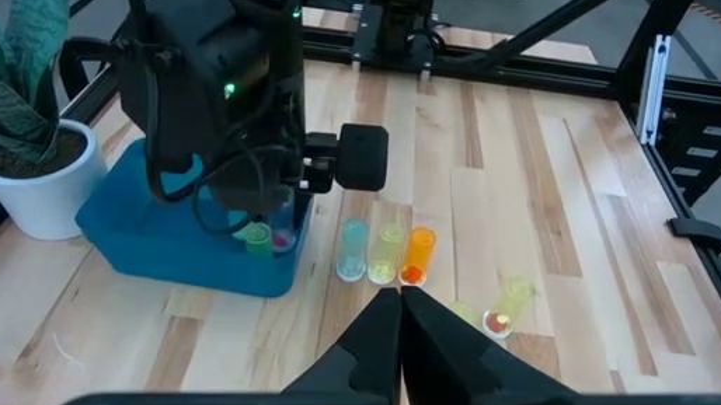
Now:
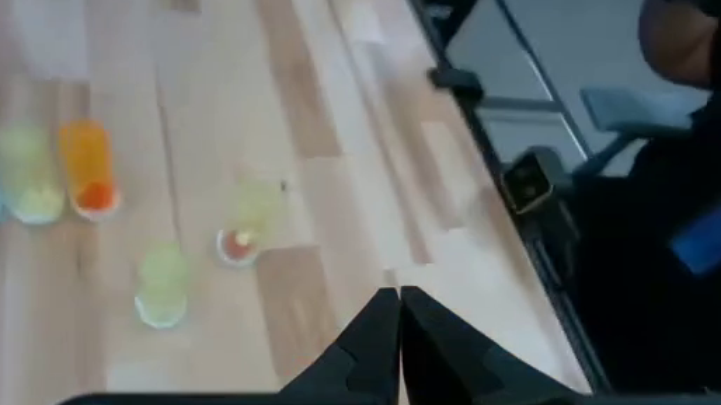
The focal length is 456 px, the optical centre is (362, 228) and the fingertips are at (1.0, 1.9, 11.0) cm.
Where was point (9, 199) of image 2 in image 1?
[368, 267]
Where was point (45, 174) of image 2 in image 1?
[394, 255]
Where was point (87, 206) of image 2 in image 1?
[406, 279]
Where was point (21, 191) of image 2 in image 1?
[375, 264]
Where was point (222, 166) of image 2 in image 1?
[490, 269]
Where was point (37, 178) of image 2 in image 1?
[390, 256]
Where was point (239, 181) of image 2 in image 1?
[500, 281]
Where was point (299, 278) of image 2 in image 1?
[539, 357]
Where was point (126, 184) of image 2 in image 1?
[428, 271]
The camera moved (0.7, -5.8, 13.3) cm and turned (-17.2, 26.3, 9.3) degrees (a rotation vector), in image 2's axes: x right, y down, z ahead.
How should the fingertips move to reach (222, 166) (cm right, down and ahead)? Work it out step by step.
Same point in image 1: (490, 269)
Lens distortion: small
Corrected for the turn = (490, 269) rotated by (17.2, -26.3, -9.3) degrees = (270, 125)
Shift in x = 270 − 222 = 48 px
Pixels from centre = 270 − 362 = -92 px
Depth = (focal length × move right − pixels from centre × move ahead) ÷ shift = (456 × 0.7 − (-92) × 13.3) ÷ 48 = (319.2 − (-1223.6)) ÷ 48 = 1542.8 ÷ 48 = 32.1 cm
Right of the camera = (x − centre x) × depth ÷ focal length = (222 − 362) × 32.1 ÷ 456 = -9.9 cm
Down from the camera = (y − centre y) × depth ÷ focal length = (166 − 228) × 32.1 ÷ 456 = -4.4 cm
From the fingertips = (right, down, depth) − fingertips = (-9.9, -4.4, 32.1) − (1.0, 1.9, 11.0) = (-10.9, -6.3, 21.1) cm
Would closing now pinch that exact spot? no
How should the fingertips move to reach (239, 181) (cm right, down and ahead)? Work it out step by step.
Same point in image 1: (500, 281)
Lens distortion: small
Corrected for the turn = (500, 281) rotated by (17.2, -26.3, -9.3) degrees = (281, 136)
Shift in y = 136 − 181 = -45 px
Pixels from centre = 136 − 228 = -92 px
Depth = (focal length × move down − pixels from centre × move ahead) ÷ shift = (456 × (-5.8) − (-92) × 13.3) ÷ (-45) = (-2644.8 − (-1223.6)) ÷ (-45) = -1421.2 ÷ (-45) = 31.6 cm
Right of the camera = (x − centre x) × depth ÷ focal length = (239 − 362) × 31.6 ÷ 456 = -8.5 cm
Down from the camera = (y − centre y) × depth ÷ focal length = (181 − 228) × 31.6 ÷ 456 = -3.3 cm
From the fingertips = (right, down, depth) − fingertips = (-8.5, -3.3, 31.6) − (1.0, 1.9, 11.0) = (-9.5, -5.2, 20.6) cm
Would closing now pinch that exact spot? no
